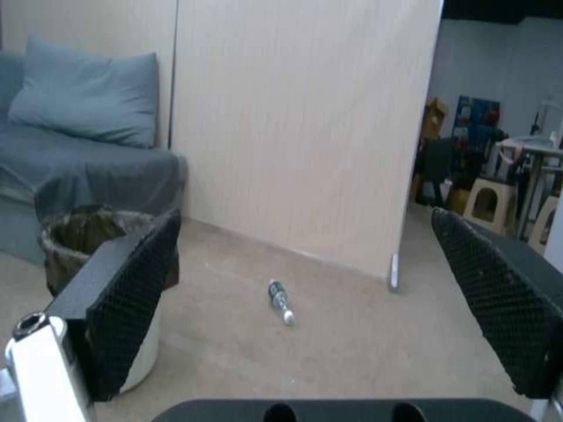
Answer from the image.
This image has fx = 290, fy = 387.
Give me the range from the camera to the surface at (264, 17). Give it in m. Number only.
1.41
Check if the surface at (407, 381) is closer to camera than the surface at (176, 119). Return a boolean.
True
Depth reading at the surface at (399, 41)? Give it in m. Number only.
1.26
